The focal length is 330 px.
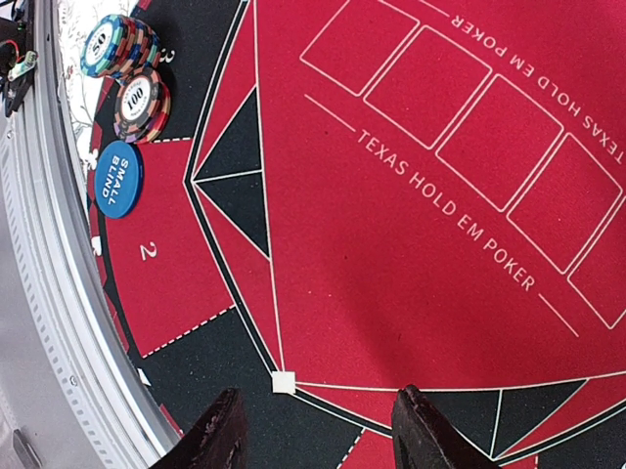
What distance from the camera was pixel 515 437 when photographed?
0.113m

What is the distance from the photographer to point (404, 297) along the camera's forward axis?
0.424ft

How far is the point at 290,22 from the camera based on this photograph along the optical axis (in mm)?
139

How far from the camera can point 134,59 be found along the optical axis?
0.514 feet

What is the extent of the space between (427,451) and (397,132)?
0.111 m

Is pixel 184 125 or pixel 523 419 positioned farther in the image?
pixel 184 125

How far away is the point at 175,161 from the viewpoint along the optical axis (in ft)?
0.541

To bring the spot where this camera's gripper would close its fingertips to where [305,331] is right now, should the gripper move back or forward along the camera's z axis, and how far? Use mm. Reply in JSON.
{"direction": "forward", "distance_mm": 51}

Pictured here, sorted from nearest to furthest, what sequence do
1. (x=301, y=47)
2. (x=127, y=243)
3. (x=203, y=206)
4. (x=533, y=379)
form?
(x=533, y=379) < (x=301, y=47) < (x=203, y=206) < (x=127, y=243)

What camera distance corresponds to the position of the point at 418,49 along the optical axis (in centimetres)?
12.1

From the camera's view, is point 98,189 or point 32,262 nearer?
point 98,189

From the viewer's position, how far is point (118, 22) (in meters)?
0.136

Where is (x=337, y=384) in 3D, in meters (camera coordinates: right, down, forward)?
(0.011, 0.069, 0.141)

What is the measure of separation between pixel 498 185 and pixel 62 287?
12.14 inches

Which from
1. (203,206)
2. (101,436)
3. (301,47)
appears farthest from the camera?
(101,436)

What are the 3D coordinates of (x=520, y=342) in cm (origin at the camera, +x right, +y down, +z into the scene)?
(8.4, 4.5, 11.3)

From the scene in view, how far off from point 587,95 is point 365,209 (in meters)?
0.109

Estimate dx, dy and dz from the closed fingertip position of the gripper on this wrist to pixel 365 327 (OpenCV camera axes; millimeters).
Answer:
(20, -12, 42)

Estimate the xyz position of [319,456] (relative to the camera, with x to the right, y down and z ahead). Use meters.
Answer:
(0.003, 0.117, 0.147)

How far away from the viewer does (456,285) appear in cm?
12.2

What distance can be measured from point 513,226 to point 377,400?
9.4 centimetres

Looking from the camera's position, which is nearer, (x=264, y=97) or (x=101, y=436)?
(x=264, y=97)

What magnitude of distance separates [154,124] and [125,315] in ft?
0.395

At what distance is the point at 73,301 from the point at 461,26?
309 mm

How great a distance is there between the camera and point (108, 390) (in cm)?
20.9

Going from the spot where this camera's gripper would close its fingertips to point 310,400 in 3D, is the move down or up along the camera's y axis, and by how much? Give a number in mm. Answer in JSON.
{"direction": "down", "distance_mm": 28}

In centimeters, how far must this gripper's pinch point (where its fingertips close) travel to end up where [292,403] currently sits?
6.6
